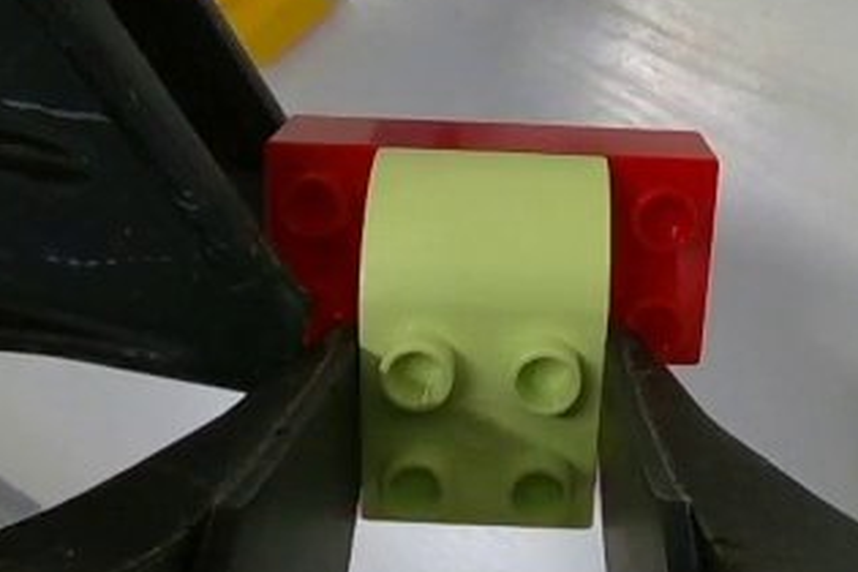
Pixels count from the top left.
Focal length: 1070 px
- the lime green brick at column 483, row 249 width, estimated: 3.0 cm.
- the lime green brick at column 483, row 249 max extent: 4.8 cm.
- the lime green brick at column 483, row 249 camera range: 13.5 cm.
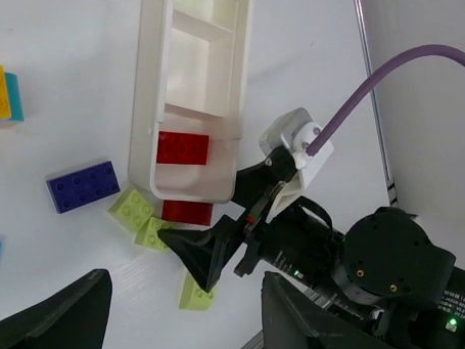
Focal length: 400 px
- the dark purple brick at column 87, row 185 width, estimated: 3.1 cm.
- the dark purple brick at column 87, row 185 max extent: 6.3 cm.
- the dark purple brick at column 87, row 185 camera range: 37.6 cm.
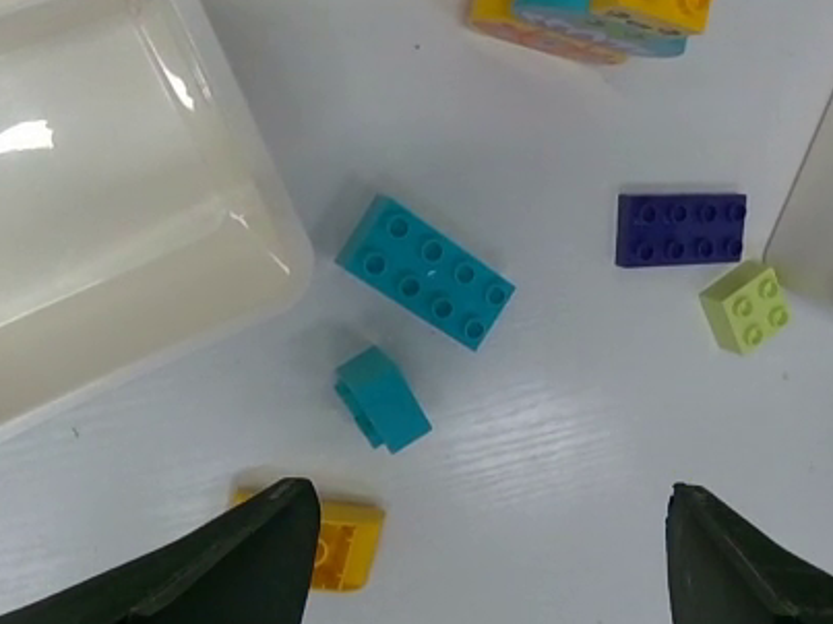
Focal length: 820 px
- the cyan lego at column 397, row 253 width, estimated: 3.1 cm.
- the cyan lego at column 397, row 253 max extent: 6.5 cm.
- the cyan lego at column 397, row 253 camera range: 30.5 cm.
